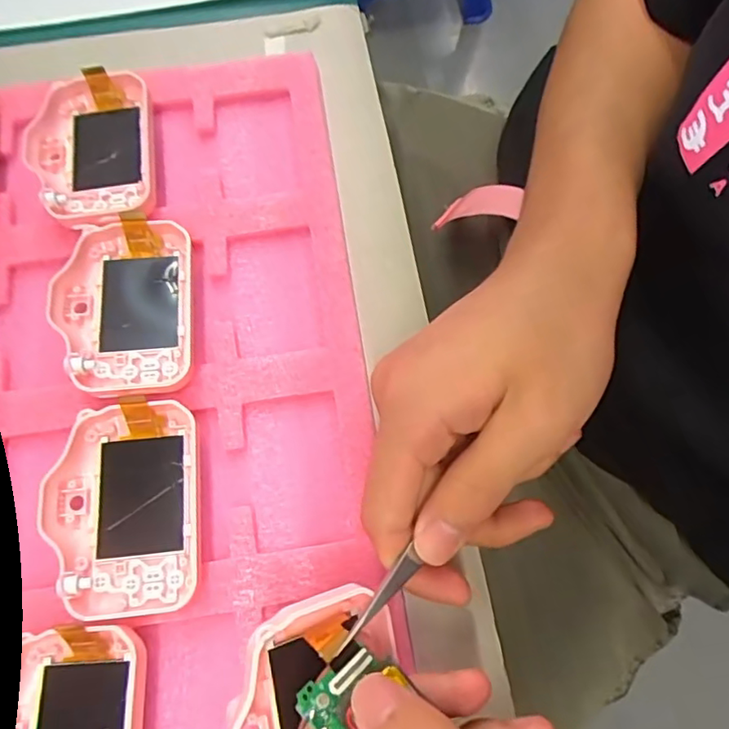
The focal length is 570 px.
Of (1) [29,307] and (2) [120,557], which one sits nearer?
(2) [120,557]

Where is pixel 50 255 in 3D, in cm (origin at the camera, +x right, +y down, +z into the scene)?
(-15.5, -5.4, 28.3)

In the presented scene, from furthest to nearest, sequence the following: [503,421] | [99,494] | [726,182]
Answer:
1. [99,494]
2. [726,182]
3. [503,421]

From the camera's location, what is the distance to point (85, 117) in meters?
0.303

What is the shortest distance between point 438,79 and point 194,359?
128.3 cm

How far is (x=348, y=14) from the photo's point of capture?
0.344 metres

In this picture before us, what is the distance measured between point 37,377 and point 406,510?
181mm

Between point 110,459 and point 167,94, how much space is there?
0.653 ft

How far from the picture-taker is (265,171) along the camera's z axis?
0.301 m

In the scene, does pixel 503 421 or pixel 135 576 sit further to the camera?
pixel 135 576

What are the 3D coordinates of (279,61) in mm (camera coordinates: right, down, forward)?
(-47, -167, 316)

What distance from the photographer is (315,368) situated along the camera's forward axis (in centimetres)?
26.5

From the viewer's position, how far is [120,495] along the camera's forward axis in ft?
0.795

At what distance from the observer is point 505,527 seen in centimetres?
22.9

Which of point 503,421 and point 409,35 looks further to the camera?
point 409,35

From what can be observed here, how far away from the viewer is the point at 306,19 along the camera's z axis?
13.37 inches

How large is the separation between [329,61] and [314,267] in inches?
5.28

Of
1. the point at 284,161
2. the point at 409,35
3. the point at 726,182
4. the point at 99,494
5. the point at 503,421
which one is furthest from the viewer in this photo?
the point at 409,35

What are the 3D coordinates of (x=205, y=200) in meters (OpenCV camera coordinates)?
(-0.081, -0.084, 0.292)

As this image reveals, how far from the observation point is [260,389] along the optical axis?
261 millimetres

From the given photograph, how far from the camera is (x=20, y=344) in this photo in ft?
0.895

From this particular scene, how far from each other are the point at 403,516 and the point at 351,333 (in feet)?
0.314

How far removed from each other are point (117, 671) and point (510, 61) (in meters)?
1.532
